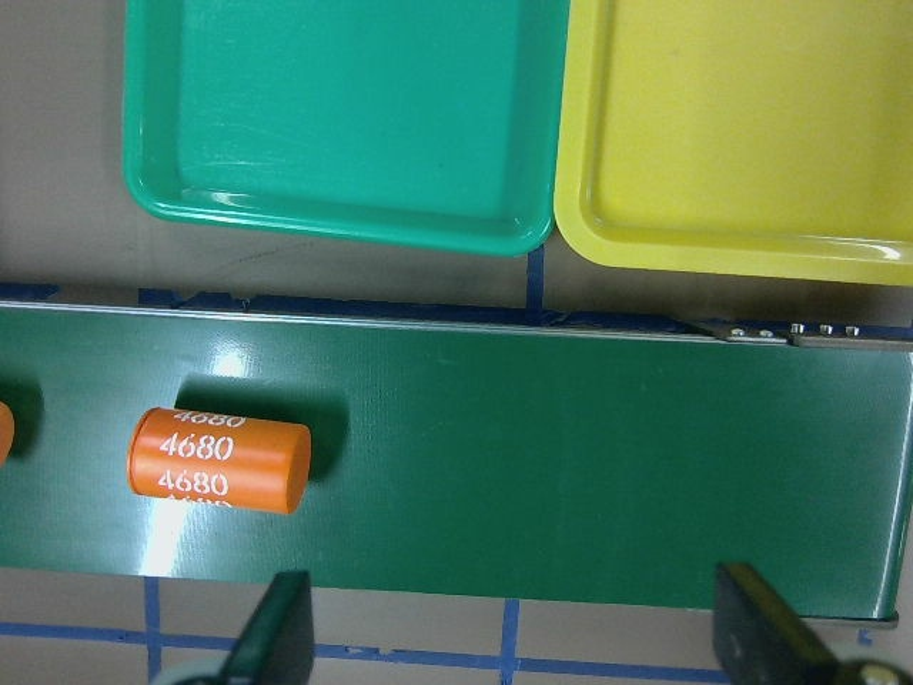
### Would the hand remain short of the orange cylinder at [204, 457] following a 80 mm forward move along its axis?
yes

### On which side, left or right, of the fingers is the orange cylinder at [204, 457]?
left

